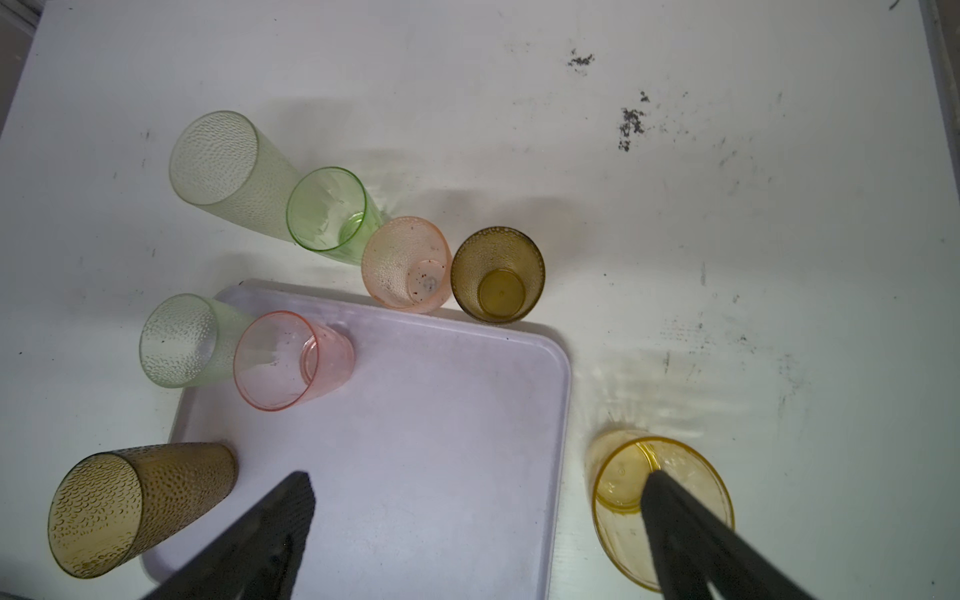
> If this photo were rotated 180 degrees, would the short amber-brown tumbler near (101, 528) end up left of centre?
no
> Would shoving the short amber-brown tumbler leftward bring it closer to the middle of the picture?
no
